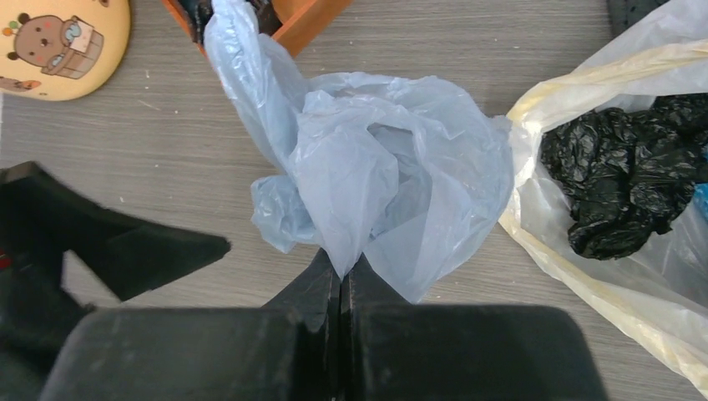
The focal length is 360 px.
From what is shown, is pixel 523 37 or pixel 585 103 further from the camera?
pixel 523 37

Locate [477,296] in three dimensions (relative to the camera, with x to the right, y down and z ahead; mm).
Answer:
(134, 95, 376)

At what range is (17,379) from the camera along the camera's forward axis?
5.70 inches

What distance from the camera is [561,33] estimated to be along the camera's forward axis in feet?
1.164

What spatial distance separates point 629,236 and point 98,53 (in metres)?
0.584

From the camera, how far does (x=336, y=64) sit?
407 mm

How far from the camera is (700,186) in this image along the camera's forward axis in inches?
12.25

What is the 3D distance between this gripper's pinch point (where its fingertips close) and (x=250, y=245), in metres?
0.309

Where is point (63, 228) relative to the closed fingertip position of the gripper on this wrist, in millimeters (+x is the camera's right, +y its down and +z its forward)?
(-154, -5, 46)

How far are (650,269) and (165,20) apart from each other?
596 millimetres

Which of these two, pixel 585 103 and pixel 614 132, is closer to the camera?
pixel 585 103

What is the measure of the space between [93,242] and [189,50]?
1.075 feet

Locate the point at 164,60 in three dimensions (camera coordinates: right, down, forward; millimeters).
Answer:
(-237, -184, 457)

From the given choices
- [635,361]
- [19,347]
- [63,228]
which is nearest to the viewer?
[19,347]

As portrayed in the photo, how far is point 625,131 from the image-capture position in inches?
11.80

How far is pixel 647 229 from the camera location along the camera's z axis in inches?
11.47

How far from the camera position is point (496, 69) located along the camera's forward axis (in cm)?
36.9

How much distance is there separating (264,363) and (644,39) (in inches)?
13.45

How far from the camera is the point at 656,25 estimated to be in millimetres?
254

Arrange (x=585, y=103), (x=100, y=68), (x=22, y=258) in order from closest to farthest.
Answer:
(x=22, y=258), (x=585, y=103), (x=100, y=68)

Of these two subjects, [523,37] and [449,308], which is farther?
[523,37]

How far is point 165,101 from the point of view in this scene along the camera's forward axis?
45.7 centimetres

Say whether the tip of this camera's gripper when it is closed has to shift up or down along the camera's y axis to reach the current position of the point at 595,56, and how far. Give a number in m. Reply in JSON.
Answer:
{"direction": "up", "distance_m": 0.134}

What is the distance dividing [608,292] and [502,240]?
102mm

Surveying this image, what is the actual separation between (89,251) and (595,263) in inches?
15.30

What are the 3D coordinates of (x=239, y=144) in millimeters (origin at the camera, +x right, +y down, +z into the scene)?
(-133, -72, 435)

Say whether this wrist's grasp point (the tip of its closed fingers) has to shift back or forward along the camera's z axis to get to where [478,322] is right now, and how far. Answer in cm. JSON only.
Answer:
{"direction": "back", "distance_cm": 11.6}
